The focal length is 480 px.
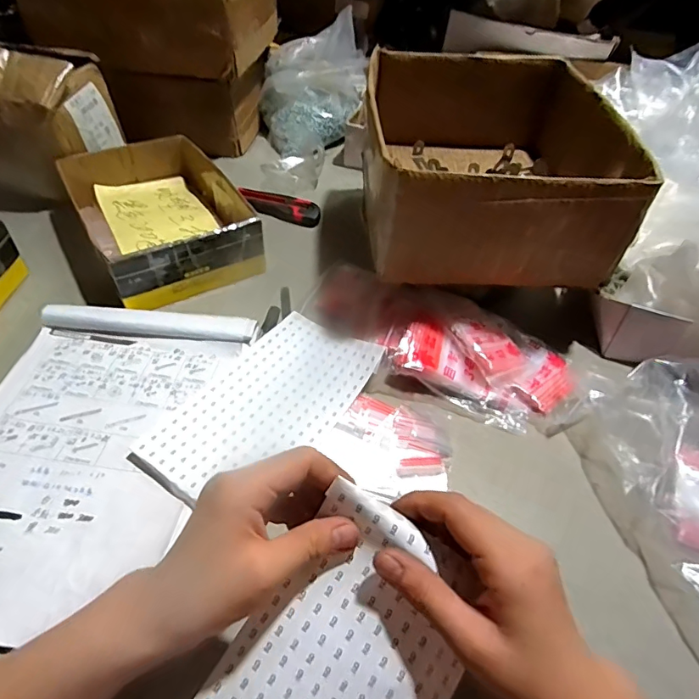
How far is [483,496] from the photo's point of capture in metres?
0.41

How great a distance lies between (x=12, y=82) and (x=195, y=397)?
17.43 inches

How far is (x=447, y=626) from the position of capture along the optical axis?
0.26 meters

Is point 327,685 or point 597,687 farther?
point 327,685

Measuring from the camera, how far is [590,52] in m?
0.78

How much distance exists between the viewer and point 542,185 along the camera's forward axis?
40.3 centimetres

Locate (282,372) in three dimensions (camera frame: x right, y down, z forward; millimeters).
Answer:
(-67, 23, 480)

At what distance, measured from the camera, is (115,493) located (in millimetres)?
388

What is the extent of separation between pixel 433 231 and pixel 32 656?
0.41 metres

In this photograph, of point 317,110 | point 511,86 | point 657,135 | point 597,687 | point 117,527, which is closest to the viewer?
point 597,687

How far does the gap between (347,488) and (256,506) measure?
54 millimetres

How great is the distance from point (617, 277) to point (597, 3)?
514 millimetres

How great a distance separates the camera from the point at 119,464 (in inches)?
16.05

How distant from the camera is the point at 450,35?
0.82m

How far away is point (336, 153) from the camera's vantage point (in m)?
0.80

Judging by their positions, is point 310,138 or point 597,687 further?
point 310,138

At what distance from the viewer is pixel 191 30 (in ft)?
2.35

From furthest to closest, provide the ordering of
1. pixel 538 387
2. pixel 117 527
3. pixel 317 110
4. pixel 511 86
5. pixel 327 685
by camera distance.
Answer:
pixel 317 110 > pixel 511 86 > pixel 538 387 > pixel 117 527 > pixel 327 685

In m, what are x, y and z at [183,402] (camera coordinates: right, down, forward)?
(-0.154, 0.049, 0.449)

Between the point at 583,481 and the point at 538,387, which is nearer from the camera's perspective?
the point at 583,481

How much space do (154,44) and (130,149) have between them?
200 mm

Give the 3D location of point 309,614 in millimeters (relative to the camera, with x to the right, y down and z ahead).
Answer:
(-24, 161, 293)

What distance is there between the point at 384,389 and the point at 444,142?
1.299ft
